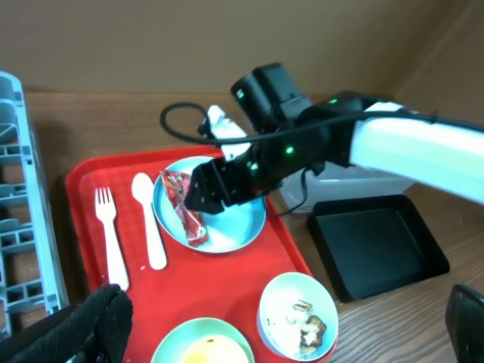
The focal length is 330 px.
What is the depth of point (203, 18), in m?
0.57
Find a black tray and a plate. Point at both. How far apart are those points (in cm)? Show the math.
Black tray: at (380, 251), depth ~ 64.6 cm
Plate: at (234, 225), depth ~ 54.5 cm
Gap in the image plane ~ 27.5 cm
Depth gap = 64.6 - 54.5 = 10.1 cm
Distance = sqrt(gap in the image plane**2 + depth gap**2) = sqrt(27.5**2 + 10.1**2) = 29.3 cm
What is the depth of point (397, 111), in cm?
30.9
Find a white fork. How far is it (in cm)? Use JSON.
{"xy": [106, 208], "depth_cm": 47.0}
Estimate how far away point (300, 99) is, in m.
0.38
